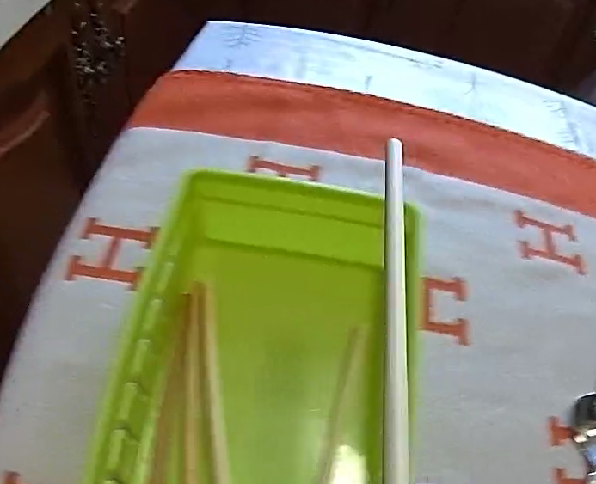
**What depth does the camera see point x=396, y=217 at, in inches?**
Point x=396, y=217 sits about 6.7 in away.

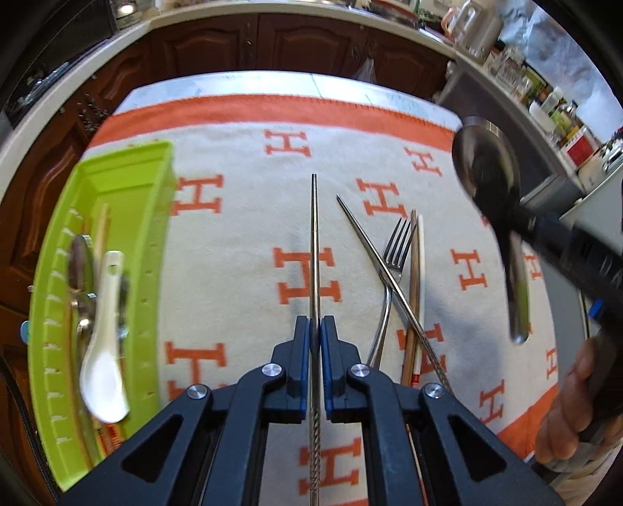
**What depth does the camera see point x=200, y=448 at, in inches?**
Point x=200, y=448 sits about 1.9 in away.

